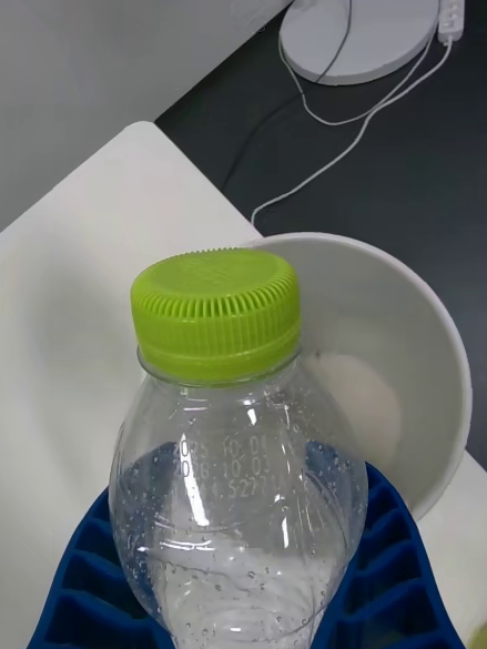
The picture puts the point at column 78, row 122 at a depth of 60.6 inches.
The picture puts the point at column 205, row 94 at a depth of 68.7 inches.
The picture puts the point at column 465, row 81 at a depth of 55.6 inches.
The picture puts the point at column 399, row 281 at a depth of 11.2 inches.
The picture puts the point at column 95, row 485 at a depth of 21.1 inches.
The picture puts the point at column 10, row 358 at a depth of 25.1 inches.
